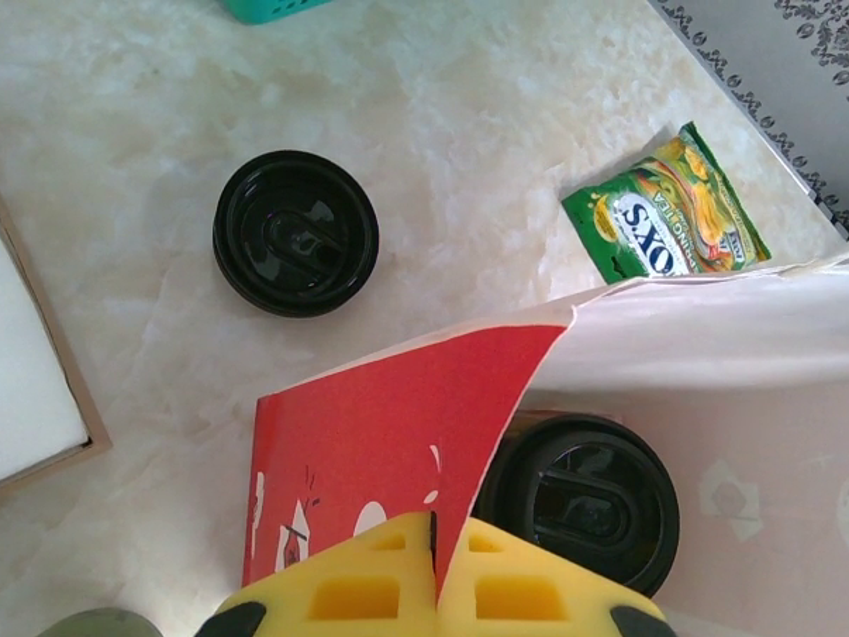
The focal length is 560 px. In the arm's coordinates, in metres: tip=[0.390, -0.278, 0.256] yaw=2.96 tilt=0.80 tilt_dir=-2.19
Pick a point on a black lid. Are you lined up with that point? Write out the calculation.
Black lid: pixel (294, 236)
Going straight down, the gripper lands at: (352, 523)
Error right in the image ≈ 0.001 m
Error up in the image ≈ 0.148 m
Image right, in the arm's axes = (cos(yaw), sin(yaw)) = (cos(2.96), sin(2.96)) = (-0.984, 0.181)
Image up, in the arm's axes = (-sin(yaw), cos(yaw)) = (-0.181, -0.984)
Move = error right * image right + error up * image up = 0.001 * (-0.984, 0.181) + 0.148 * (-0.181, -0.984) = (-0.028, -0.145) m
Target = tip + move = (0.390, -0.278) + (-0.028, -0.145) = (0.362, -0.423) m
Length of the move = sqrt((-0.028)^2 + (-0.145)^2) = 0.148 m
Lined up (within 0.02 m)? 0.148 >= 0.02, so no
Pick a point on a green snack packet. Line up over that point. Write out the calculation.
Green snack packet: pixel (670, 217)
Going straight down, the gripper lands at: (352, 523)
Error right in the image ≈ 0.279 m
Error up in the image ≈ 0.212 m
Image right, in the arm's axes = (cos(yaw), sin(yaw)) = (cos(2.96), sin(2.96)) = (-0.984, 0.181)
Image up, in the arm's axes = (-sin(yaw), cos(yaw)) = (-0.181, -0.984)
Move = error right * image right + error up * image up = 0.279 * (-0.984, 0.181) + 0.212 * (-0.181, -0.984) = (-0.313, -0.158) m
Target = tip + move = (0.390, -0.278) + (-0.313, -0.158) = (0.077, -0.436) m
Length of the move = sqrt((-0.313)^2 + (-0.158)^2) = 0.351 m
Lined up to begin with (within 0.02 m)? 0.351 >= 0.02, so no
